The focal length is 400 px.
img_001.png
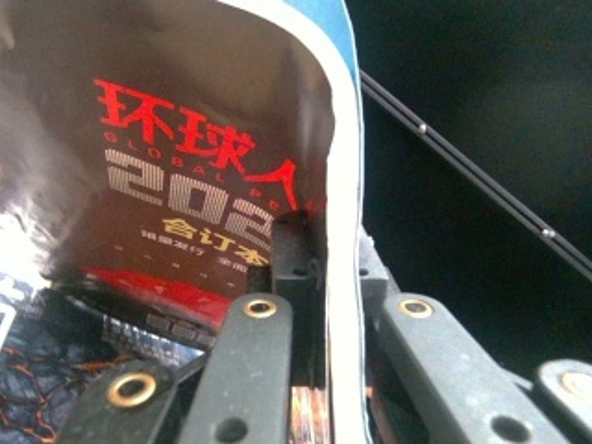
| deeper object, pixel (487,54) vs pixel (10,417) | Pixel (487,54). |
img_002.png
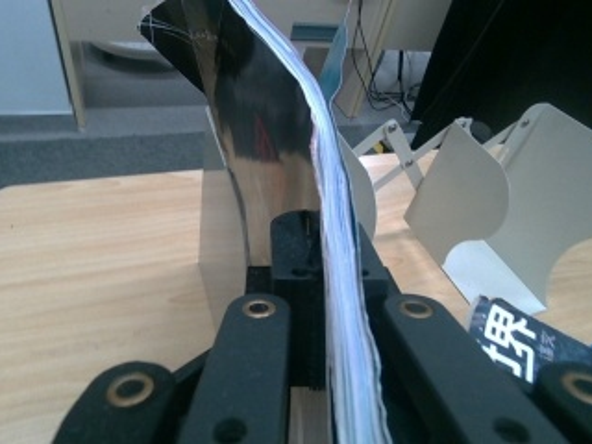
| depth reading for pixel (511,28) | 1420 millimetres. |
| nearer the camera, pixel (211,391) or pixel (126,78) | Pixel (211,391). |
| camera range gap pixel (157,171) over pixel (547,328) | 1059 millimetres. |
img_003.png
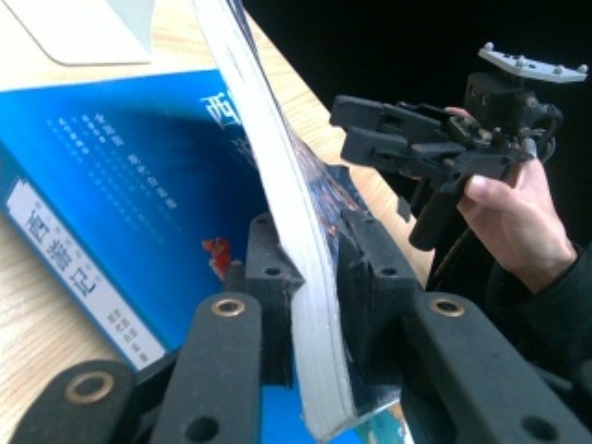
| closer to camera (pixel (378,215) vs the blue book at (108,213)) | The blue book at (108,213). |
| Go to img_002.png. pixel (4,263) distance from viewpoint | 351 millimetres. |
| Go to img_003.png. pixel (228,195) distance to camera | 206 millimetres. |
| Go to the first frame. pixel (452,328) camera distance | 68 millimetres. |
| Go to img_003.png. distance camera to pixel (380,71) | 1086 millimetres. |
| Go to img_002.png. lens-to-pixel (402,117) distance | 2067 millimetres. |
